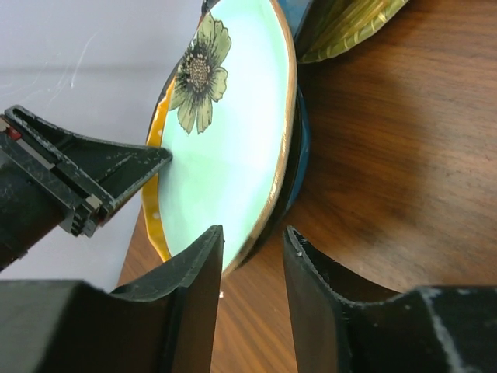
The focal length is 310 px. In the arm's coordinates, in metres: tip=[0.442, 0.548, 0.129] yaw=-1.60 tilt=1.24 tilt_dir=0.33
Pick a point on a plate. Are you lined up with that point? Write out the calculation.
Plate: at (223, 120)
Where the gripper would land if lowered vertically: (267, 229)
Error right in the image: about -0.054 m
Error up in the image: about 0.083 m
Image right, in the arm's axes = (cos(yaw), sin(yaw)) = (cos(-1.60), sin(-1.60)) = (-0.029, -1.000)
Image up, in the arm's axes = (-sin(yaw), cos(yaw)) = (1.000, -0.029)
Move = error right * image right + error up * image up = -0.054 * (-0.029, -1.000) + 0.083 * (1.000, -0.029) = (0.085, 0.052) m
New position = tip + move = (0.442, 0.548) + (0.085, 0.052) = (0.527, 0.600) m
Distance to move = sqrt(0.085^2 + 0.052^2) = 0.100 m
Lined up (within 0.02 m)? 0.100 >= 0.02, so no
